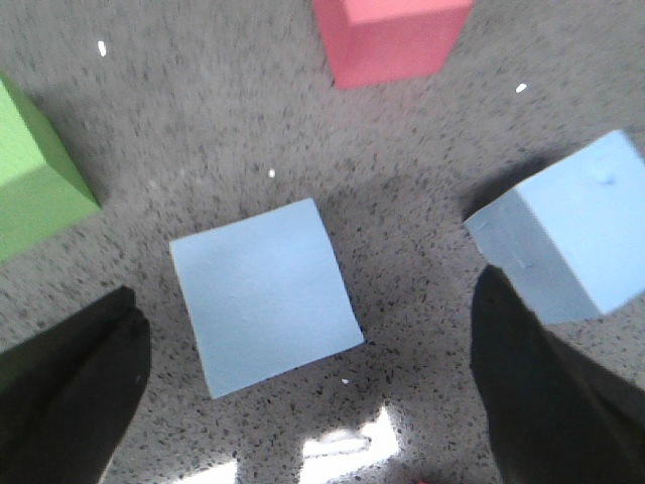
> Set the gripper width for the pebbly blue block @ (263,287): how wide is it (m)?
0.057
